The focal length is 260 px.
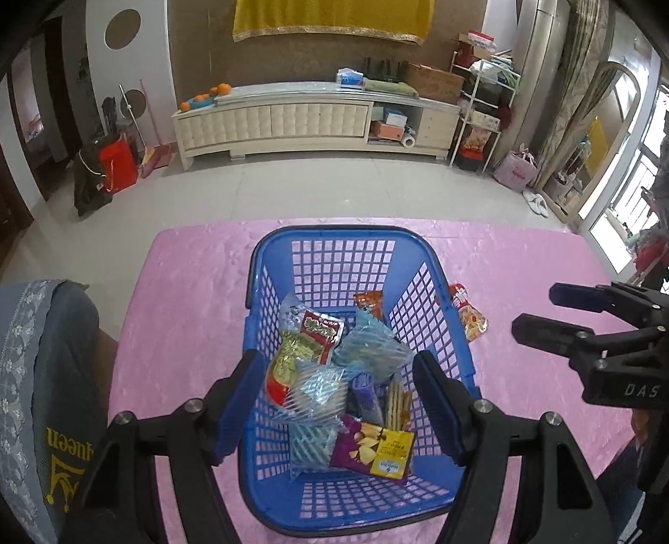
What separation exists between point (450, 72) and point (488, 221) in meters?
0.96

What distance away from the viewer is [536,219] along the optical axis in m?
1.33

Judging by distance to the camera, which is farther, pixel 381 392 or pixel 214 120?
pixel 214 120

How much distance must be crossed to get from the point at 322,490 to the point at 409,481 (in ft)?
0.26

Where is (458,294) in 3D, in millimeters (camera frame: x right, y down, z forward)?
(186, 33, 363)

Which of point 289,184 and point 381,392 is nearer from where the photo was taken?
point 381,392

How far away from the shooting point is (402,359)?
0.24 metres

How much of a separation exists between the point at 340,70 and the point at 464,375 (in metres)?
1.63

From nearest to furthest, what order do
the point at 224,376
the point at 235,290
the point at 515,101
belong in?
the point at 224,376, the point at 235,290, the point at 515,101

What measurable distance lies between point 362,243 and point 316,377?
0.460 feet

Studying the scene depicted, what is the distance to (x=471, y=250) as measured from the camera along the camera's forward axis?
0.44m

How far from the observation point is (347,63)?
126.4cm

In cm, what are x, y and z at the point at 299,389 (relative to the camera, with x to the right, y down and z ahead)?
(-3.1, 10.4, 21.7)

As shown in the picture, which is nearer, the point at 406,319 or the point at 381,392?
the point at 381,392

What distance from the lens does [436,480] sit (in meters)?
0.15

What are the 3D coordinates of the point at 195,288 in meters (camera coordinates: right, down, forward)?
(-0.202, 0.022, 0.345)

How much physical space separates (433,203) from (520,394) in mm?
1140

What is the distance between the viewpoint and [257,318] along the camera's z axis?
0.646ft

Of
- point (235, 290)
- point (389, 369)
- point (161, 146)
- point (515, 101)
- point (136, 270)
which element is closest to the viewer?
point (389, 369)

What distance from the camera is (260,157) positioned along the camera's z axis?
1.41 meters

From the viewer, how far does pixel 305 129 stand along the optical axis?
130.6 cm

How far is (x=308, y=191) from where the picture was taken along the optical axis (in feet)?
4.00

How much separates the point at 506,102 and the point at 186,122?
6.249ft
